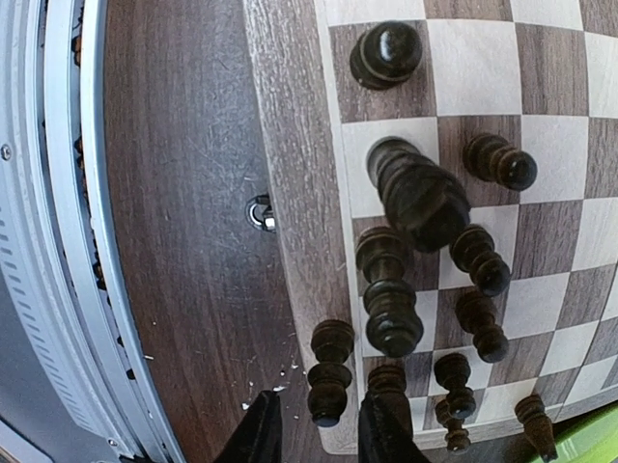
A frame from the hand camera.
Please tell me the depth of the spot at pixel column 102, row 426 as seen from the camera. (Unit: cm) 22.6 cm
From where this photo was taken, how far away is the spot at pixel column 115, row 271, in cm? 15.7 cm
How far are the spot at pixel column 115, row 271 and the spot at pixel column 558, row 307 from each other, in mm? 219 mm
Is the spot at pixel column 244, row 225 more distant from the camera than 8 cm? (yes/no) yes
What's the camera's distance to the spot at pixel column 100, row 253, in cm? 15.3 cm
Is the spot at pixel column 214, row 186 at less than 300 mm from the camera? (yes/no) yes
